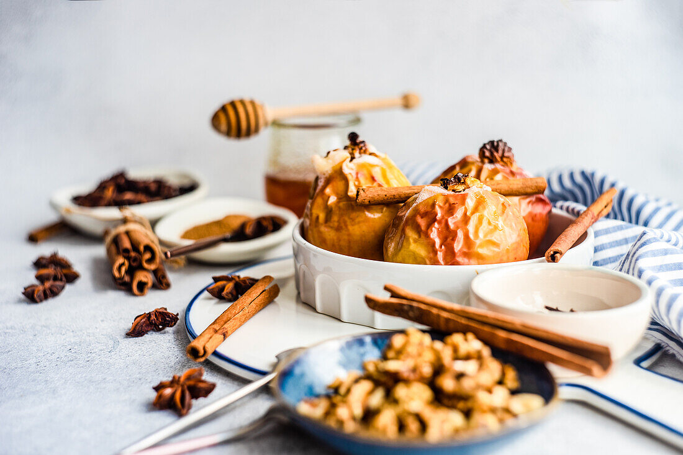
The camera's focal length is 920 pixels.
The range from the camera to the bundle of cinnamon sticks at column 497, row 331 is 38.1 centimetres.
The pile of walnuts at column 425, row 390 and the wooden honey dipper at column 262, row 115 sit about 35.5 centimetres from each other.
The cinnamon stick at column 486, row 334 has a depth from the camera of 38.4 centimetres.
Seen from the camera, the pile of walnuts at column 425, row 390 lies at a depth of 35.9 centimetres.
